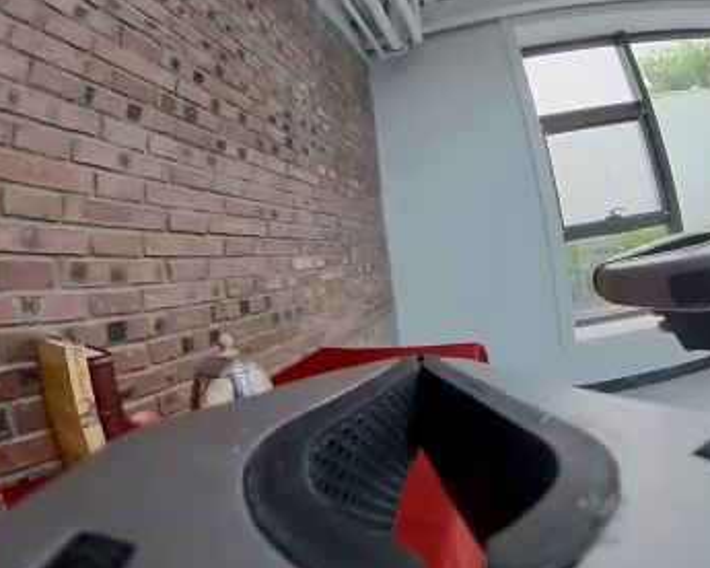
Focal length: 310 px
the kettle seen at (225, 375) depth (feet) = 1.5
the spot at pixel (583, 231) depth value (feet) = 5.8
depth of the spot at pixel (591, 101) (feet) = 5.3
